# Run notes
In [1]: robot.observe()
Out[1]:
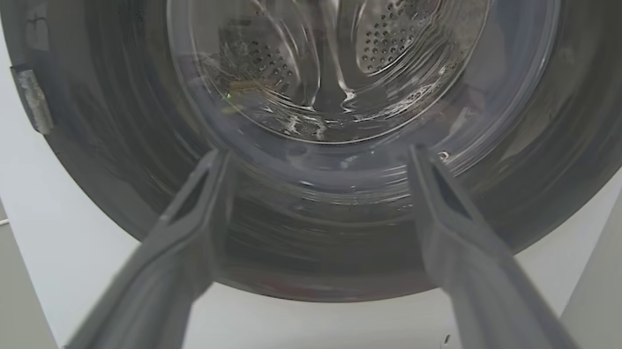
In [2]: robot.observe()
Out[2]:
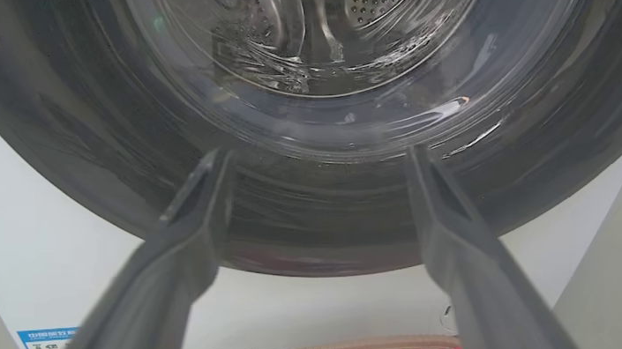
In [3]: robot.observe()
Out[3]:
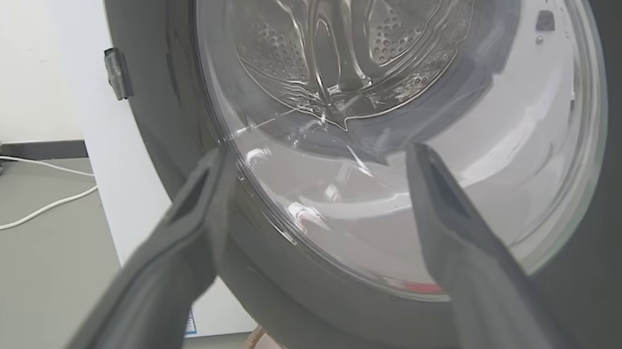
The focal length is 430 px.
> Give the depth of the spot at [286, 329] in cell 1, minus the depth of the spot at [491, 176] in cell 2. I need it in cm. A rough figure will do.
18 centimetres
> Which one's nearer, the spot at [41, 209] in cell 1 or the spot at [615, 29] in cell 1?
the spot at [615, 29] in cell 1
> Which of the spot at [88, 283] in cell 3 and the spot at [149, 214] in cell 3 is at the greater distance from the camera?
the spot at [88, 283] in cell 3
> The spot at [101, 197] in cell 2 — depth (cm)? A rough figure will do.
about 31 centimetres
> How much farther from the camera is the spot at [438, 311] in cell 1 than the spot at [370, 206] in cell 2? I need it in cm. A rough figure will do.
18 centimetres
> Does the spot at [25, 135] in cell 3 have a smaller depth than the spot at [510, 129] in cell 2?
no
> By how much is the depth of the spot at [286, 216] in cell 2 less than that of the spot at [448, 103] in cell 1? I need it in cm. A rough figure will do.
7 centimetres
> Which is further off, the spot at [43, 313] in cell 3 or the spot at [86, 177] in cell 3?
the spot at [86, 177] in cell 3
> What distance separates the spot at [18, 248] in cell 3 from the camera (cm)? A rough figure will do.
about 89 centimetres
